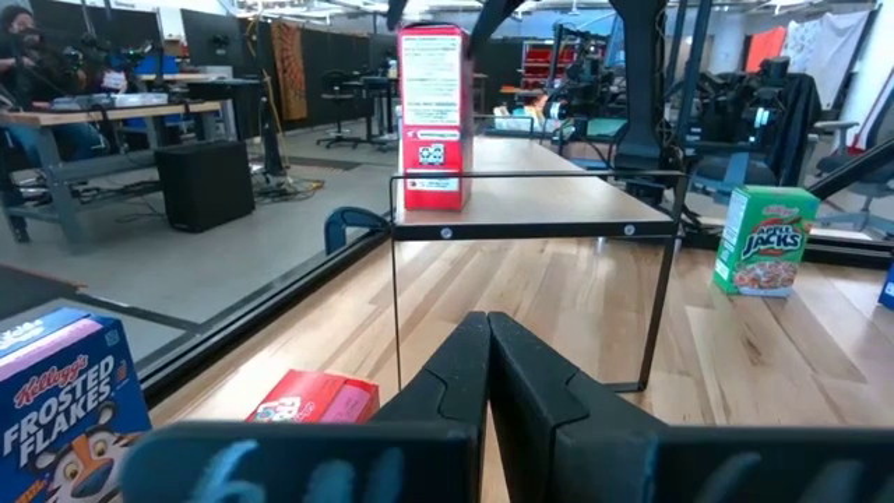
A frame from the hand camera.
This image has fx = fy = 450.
Output the position of the black frame bar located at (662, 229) minus the position of the fingertips, along camera axes x forward, y left, z up, in centimetres. (20.7, -13.9, 3.7)
